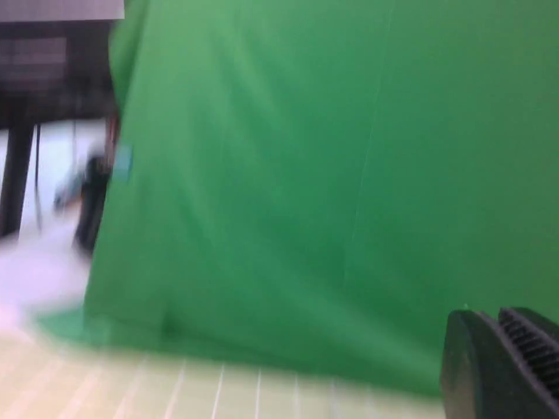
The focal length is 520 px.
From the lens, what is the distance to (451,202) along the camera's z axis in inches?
25.52

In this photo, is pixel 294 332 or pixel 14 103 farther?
pixel 14 103

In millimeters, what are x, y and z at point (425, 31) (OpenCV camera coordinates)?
(173, -210, 623)

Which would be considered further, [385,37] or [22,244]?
[22,244]

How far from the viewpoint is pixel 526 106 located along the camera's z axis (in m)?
0.614

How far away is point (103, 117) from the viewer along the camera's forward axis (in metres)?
1.145

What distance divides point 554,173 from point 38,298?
70.7cm

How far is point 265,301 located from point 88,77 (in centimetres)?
71.3

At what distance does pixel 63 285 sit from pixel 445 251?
56.7 cm

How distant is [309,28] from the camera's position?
647 mm

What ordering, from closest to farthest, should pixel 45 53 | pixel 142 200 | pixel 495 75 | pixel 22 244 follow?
pixel 495 75 → pixel 142 200 → pixel 22 244 → pixel 45 53

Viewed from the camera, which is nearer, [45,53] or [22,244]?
[22,244]

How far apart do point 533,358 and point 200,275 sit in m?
0.629

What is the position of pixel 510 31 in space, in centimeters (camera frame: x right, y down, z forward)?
(26.8, -20.6, 60.8)

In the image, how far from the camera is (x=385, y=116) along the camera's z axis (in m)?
0.642

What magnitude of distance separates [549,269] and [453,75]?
0.268 m

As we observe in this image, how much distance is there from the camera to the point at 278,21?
0.653 meters

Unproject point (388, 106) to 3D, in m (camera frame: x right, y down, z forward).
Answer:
(0.133, -0.125, 0.640)

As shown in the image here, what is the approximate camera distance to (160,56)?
2.230ft

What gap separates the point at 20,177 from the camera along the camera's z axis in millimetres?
1194

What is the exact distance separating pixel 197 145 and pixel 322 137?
0.163 metres

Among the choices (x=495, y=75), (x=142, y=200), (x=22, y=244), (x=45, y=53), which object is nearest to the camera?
(x=495, y=75)

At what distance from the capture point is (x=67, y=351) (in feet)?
2.117
